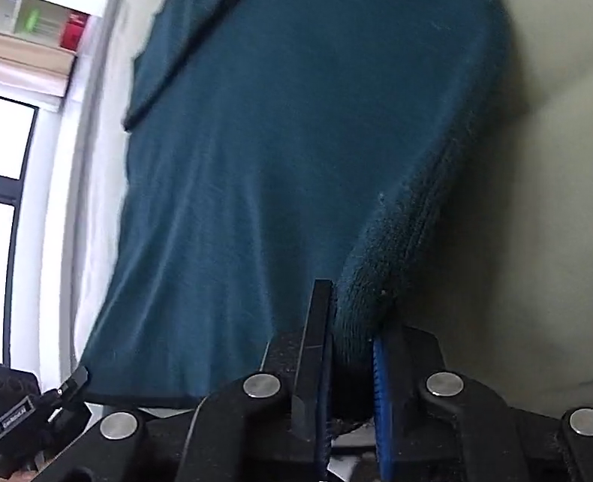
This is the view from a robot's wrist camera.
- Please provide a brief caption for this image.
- Gripper grasping dark teal fabric
- From where this photo was taken, how far away is the dark teal knitted garment at pixel [303, 85] (millimeters)?
- 281 mm.
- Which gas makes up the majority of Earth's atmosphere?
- Nitrogen
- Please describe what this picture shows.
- A black gripper is positioned over a dark teal piece of fabric spread on a pale surface, with a second black device and part of a window visible at the left.
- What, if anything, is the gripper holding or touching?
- The gripper is holding the edge of a dark teal fabric item between its jaws.
